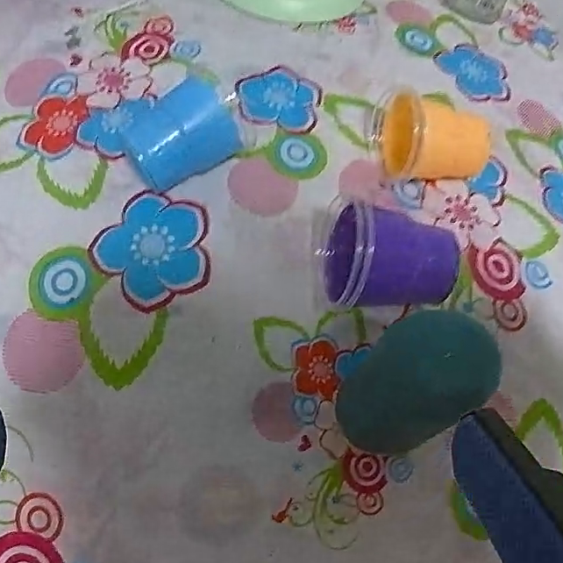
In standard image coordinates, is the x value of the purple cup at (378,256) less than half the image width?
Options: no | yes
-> no
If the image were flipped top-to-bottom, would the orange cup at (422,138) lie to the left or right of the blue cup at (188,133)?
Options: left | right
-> right
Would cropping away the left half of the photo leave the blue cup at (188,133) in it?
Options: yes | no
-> no
